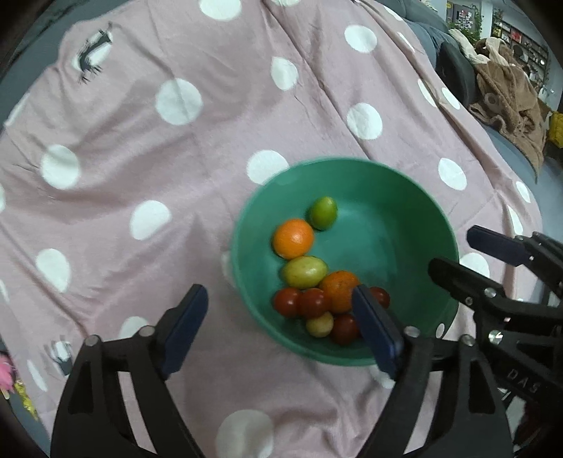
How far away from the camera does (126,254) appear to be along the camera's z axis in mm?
242

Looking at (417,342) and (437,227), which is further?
(437,227)

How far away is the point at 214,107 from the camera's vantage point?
27.5cm

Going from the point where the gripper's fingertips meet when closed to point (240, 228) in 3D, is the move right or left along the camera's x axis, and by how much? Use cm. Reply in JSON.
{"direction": "left", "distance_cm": 3.6}

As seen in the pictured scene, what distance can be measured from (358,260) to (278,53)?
0.373m

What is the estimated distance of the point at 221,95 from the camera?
27.0 cm

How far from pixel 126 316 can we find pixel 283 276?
0.229 meters

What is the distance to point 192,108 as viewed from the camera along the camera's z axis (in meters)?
0.253

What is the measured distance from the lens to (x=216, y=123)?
0.959ft

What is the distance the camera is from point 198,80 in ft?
0.767

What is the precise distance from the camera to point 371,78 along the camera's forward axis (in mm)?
303

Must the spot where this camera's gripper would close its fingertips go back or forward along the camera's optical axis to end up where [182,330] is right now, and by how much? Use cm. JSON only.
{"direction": "back", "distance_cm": 5.4}

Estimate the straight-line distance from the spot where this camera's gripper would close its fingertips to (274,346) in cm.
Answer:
7.5

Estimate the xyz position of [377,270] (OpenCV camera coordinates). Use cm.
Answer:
(10.9, 4.6, 22.8)

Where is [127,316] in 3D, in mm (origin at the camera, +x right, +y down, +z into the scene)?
(-213, 118, 223)

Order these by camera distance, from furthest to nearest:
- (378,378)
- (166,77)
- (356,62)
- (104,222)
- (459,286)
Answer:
(356,62) > (104,222) > (166,77) > (378,378) > (459,286)

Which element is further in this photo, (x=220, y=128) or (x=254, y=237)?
(x=220, y=128)

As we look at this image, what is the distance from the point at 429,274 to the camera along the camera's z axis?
112 mm

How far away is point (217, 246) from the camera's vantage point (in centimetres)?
23.0

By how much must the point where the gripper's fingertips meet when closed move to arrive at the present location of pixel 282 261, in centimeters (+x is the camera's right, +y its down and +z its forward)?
(0.1, 0.0, 10.9)

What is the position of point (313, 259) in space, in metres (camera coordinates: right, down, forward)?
(0.031, 0.029, 0.209)

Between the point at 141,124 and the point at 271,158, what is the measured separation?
0.212 metres

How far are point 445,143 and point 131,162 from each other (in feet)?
1.760

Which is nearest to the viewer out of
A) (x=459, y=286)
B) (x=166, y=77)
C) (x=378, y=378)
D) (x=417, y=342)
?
(x=417, y=342)

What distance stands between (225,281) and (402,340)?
0.583ft

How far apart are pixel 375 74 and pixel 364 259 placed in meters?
0.341

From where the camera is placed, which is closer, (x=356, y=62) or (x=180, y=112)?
(x=180, y=112)
